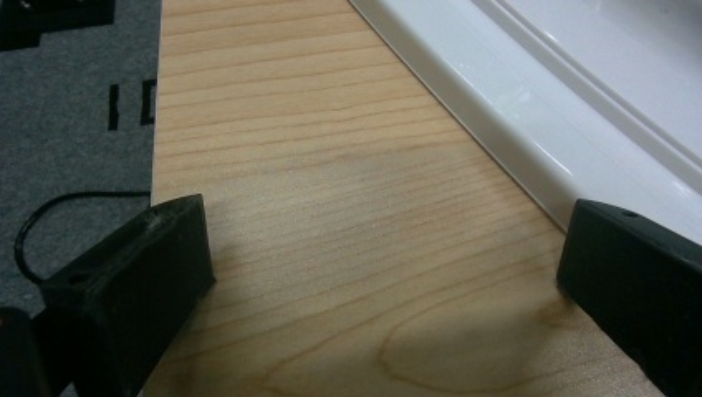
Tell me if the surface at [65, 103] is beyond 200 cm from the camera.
No
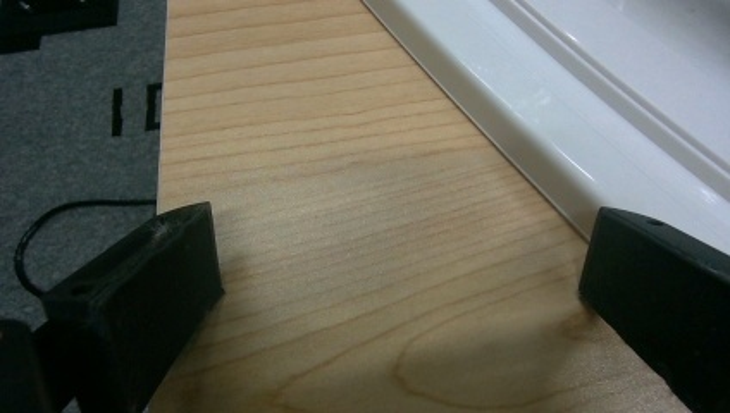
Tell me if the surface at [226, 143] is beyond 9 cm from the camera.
Yes
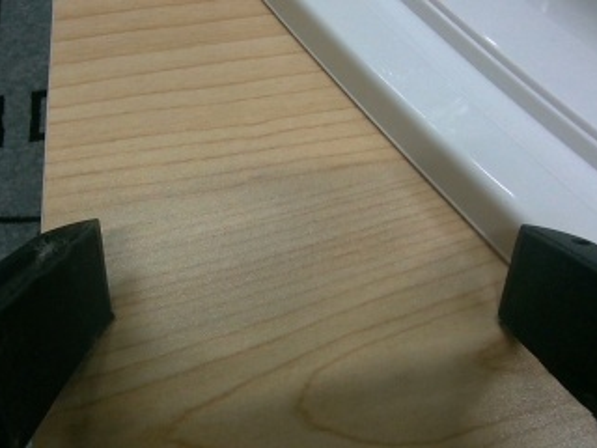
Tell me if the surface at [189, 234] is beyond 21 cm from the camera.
No
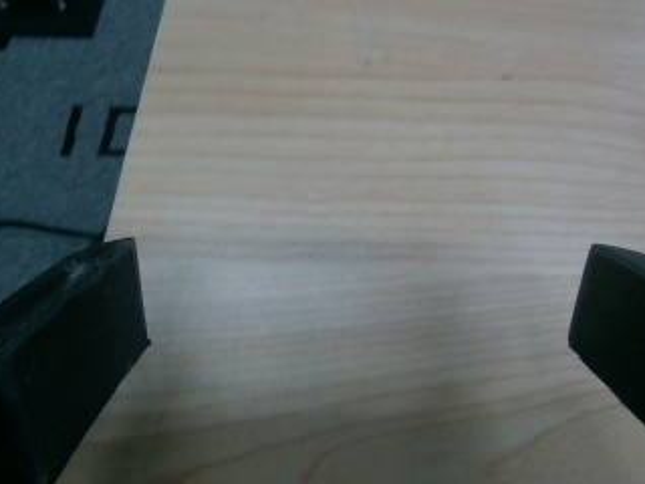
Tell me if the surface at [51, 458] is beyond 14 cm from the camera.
No
